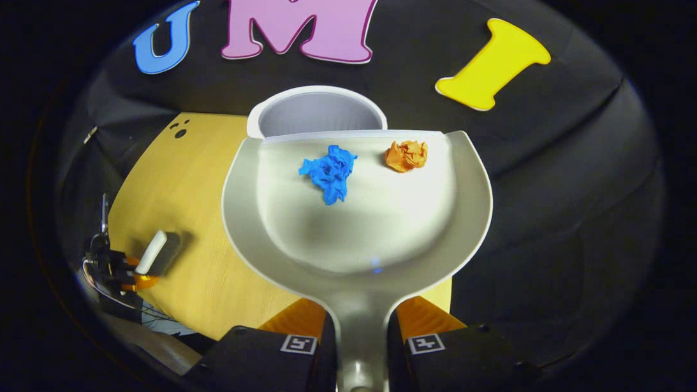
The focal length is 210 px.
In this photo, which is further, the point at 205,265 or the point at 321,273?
the point at 205,265

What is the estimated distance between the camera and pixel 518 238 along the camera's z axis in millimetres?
513

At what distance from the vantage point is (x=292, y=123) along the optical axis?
42.7 centimetres

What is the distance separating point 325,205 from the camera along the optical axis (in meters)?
0.175

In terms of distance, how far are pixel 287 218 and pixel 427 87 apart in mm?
423

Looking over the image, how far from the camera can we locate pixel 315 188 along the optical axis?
0.180 m

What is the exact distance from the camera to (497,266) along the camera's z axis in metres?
0.580

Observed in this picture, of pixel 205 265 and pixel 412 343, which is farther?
pixel 205 265

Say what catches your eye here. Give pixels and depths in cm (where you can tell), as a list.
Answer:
- grey dustpan (359, 230): 16.6 cm
- white garbage bin (314, 112): 43.3 cm
- broom (156, 250)
- wooden table (187, 185): 46.9 cm
- crumpled blue paper ball (330, 173): 17.6 cm

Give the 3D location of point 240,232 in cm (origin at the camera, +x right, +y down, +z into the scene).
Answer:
(-8.1, 3.1, 13.5)

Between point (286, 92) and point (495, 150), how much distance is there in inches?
23.82

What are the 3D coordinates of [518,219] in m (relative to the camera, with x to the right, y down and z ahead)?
(0.574, 0.091, 0.514)

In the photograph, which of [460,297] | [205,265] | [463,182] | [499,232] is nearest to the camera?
[463,182]

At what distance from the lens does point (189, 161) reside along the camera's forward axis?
51.2 cm

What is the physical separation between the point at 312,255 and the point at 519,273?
29.62 inches

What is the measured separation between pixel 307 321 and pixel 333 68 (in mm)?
490

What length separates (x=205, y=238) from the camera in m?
0.409

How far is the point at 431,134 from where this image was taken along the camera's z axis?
18.1cm
